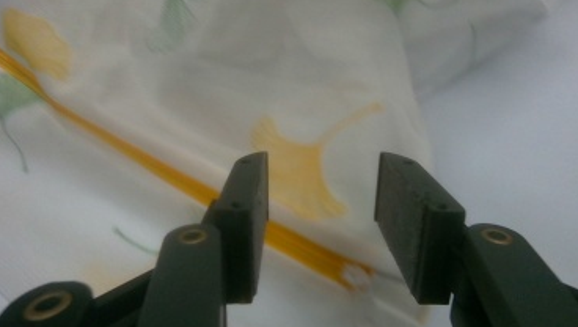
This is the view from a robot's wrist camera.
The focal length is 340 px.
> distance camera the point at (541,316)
48 millimeters
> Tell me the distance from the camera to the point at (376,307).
121 millimeters
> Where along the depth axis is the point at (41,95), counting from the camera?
193 millimeters
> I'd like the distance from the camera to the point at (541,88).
204 millimeters
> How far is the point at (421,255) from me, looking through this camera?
72 millimeters
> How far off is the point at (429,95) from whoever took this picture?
203 millimeters
